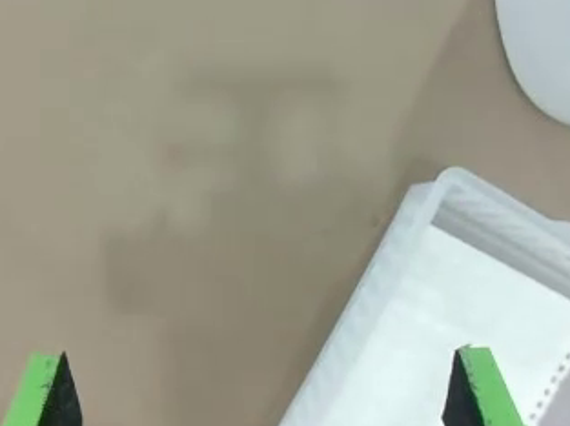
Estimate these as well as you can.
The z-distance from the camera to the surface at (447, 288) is 35.6 cm.
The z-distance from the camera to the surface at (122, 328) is 34.8 cm.
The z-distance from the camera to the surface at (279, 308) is 35.5 cm.
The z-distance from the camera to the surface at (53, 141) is 33.4 cm.
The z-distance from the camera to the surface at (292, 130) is 34.4 cm.
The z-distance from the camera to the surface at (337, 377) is 30.1 cm.
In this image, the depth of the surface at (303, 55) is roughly 34.0 cm.
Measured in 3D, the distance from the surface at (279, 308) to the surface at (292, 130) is 9.6 cm.
